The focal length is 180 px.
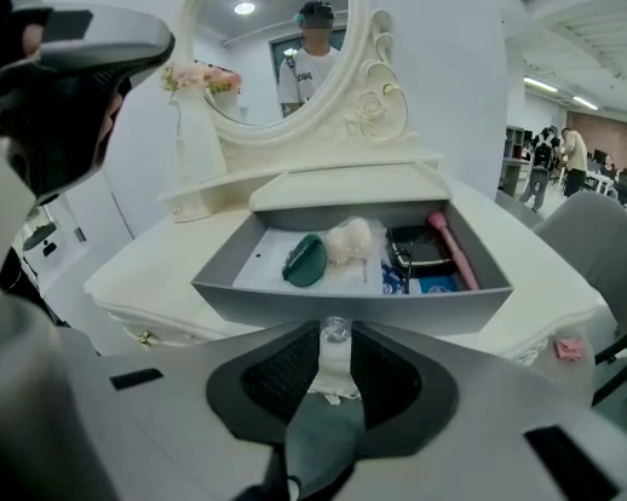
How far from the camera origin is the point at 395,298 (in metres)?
0.107

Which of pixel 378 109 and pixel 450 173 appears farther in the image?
pixel 450 173

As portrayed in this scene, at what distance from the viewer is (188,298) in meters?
0.223

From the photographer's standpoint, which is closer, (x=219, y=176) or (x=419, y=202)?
(x=419, y=202)

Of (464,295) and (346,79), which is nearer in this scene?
(464,295)

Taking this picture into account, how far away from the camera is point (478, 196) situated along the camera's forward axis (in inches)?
11.43

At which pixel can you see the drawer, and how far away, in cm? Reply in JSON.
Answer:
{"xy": [354, 303], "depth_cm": 11.7}

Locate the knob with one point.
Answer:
(334,329)

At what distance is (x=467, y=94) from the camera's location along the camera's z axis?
0.262 meters

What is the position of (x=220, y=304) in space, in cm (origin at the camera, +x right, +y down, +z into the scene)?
(-8.2, 4.8, 15.4)

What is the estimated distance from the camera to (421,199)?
172 millimetres

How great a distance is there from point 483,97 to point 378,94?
0.297 m

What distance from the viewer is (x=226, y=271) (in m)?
0.186

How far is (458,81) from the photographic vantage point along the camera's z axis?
25.0cm

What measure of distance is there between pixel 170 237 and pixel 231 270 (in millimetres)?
355

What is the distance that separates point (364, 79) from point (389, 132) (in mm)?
134

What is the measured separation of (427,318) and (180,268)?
0.356m

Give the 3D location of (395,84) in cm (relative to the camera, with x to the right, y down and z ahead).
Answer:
(16.9, -36.5, 28.4)

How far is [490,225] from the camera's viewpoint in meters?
0.210
